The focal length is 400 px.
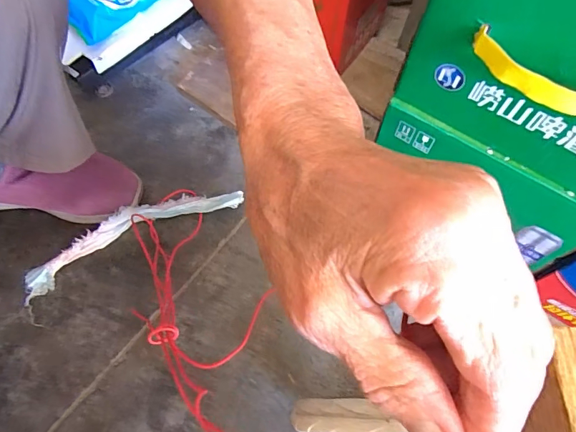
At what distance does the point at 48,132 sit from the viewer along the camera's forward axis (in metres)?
0.313

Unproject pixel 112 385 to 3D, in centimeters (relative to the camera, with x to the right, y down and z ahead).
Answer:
(-19.0, 18.3, 42.9)

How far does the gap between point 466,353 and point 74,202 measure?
0.484m

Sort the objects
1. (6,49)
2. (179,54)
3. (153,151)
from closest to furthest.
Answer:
(6,49), (153,151), (179,54)

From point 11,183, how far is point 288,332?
35.8cm

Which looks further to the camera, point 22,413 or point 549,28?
point 22,413

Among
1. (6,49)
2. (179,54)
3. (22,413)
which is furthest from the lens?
(179,54)

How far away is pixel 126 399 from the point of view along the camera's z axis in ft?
1.389

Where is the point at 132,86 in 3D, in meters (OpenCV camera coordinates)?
(-0.242, -0.200, 0.616)

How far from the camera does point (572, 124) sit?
287 mm

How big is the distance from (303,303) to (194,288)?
0.386 m

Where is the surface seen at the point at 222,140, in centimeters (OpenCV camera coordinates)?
(-9.4, -10.9, 57.6)

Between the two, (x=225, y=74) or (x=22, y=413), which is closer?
(x=22, y=413)

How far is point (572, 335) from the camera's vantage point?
0.141 m

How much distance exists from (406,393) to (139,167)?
1.686ft

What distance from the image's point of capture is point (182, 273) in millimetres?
486

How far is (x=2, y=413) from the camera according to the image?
41.0 centimetres

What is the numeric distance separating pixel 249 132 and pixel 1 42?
0.187 metres

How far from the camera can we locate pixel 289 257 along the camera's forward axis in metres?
0.122

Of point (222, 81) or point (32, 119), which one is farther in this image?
point (222, 81)

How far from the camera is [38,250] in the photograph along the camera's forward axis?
19.21 inches

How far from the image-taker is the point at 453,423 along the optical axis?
0.112 metres
